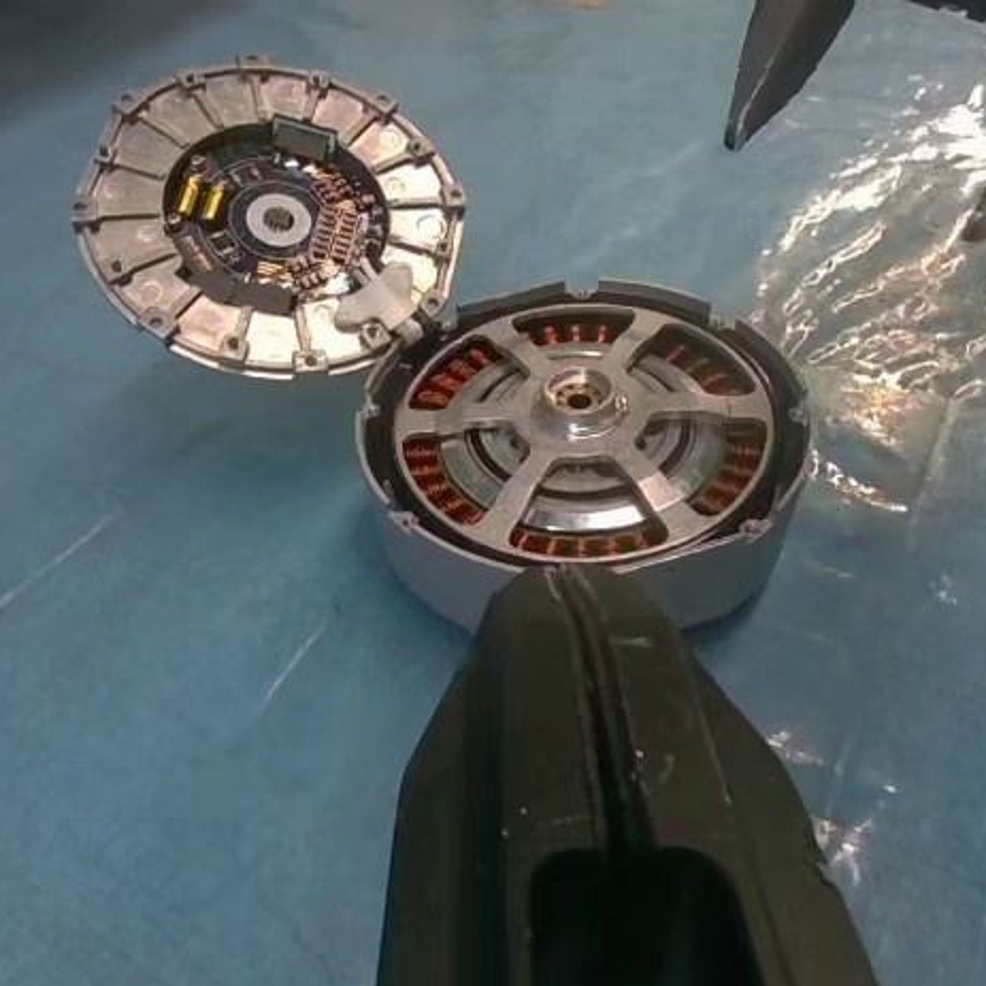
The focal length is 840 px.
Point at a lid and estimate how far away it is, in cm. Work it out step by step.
Location: (271, 218)
Edge pixels: (85, 176), (453, 265)
Apparent size = √((453 - 85)² + (265 - 176)²) = 379 px
Real size ≈ 9.1 cm
Distance = focal length × real size / apparent size = 840 × 9.1 / 379 = 20.2 cm
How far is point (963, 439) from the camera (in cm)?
20.9
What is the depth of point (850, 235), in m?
0.278
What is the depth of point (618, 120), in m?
0.355
